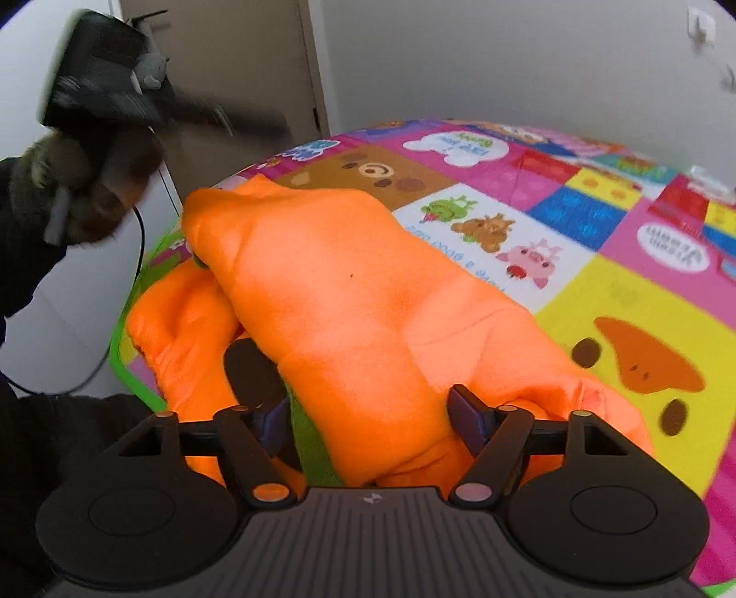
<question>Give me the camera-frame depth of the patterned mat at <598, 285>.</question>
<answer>About 10.0 inches.</answer>
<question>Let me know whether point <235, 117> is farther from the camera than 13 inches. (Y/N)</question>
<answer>N.</answer>
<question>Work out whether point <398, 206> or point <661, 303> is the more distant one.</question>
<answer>Point <398, 206> lies farther out.</answer>
